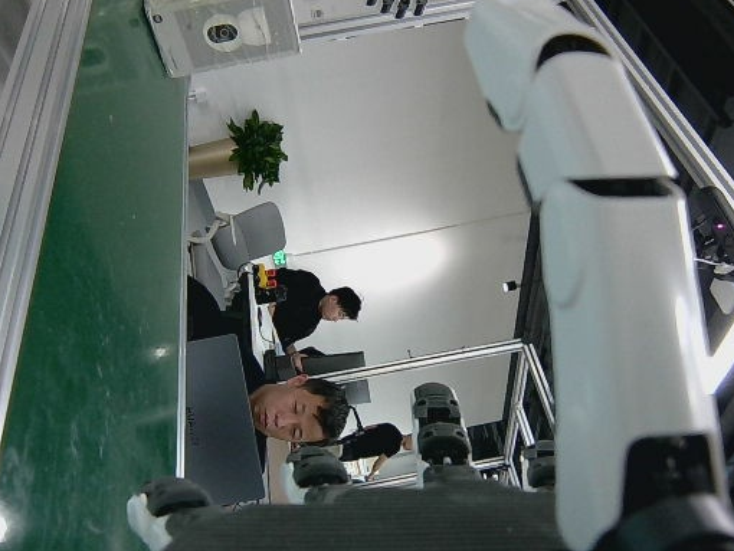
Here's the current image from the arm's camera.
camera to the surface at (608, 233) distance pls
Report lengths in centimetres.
10.5 cm
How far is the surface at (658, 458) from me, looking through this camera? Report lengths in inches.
3.6 in
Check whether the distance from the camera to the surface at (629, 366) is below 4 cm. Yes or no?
no
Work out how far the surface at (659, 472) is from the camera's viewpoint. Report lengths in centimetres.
9.0 cm
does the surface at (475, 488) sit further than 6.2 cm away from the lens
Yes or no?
yes
